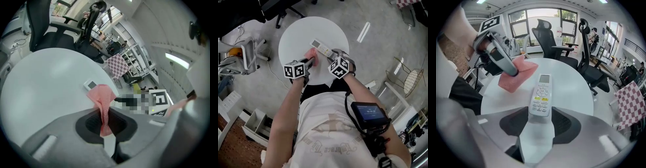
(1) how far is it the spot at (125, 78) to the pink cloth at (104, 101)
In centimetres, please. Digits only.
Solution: 183.2
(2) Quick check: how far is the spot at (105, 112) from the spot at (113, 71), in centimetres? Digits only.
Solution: 163.5
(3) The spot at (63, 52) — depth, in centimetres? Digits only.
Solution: 14.2
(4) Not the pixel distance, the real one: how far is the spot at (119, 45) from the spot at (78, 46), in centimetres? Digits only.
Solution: 255.6
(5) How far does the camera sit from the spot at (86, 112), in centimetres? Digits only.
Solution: 6.9
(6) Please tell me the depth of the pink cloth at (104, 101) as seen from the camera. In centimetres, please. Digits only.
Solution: 9.2
